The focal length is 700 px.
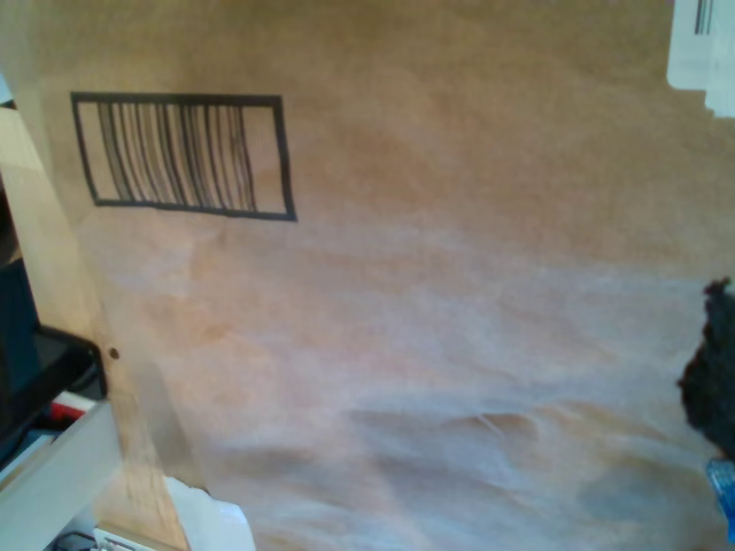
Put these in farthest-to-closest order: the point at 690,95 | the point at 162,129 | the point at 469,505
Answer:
1. the point at 469,505
2. the point at 162,129
3. the point at 690,95

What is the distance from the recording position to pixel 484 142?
0.588 ft

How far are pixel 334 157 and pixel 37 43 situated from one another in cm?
10.9

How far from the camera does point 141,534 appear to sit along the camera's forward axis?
543 mm

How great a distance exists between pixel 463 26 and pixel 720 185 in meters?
0.07

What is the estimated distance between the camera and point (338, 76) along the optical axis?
18.6 cm

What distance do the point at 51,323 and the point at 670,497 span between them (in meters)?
0.38

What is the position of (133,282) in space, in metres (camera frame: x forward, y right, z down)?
(0.263, -0.086, 0.001)

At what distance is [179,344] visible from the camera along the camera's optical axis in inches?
11.11

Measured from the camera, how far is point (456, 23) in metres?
0.17

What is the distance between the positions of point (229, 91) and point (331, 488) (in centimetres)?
18.9

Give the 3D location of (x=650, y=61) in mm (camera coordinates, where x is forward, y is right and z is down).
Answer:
(160, 65, -49)

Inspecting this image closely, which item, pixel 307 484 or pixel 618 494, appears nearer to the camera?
pixel 618 494

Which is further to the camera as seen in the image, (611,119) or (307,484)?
(307,484)

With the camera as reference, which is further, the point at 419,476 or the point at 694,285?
the point at 419,476

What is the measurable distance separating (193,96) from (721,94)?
0.453 feet

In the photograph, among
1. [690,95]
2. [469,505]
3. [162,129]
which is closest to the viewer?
[690,95]

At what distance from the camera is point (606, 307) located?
198 mm

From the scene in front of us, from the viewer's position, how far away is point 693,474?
23.5 cm

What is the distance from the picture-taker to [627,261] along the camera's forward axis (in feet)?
0.60

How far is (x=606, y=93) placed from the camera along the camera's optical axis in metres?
0.17

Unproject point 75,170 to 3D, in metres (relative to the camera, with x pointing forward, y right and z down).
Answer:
(0.234, -0.096, -0.036)
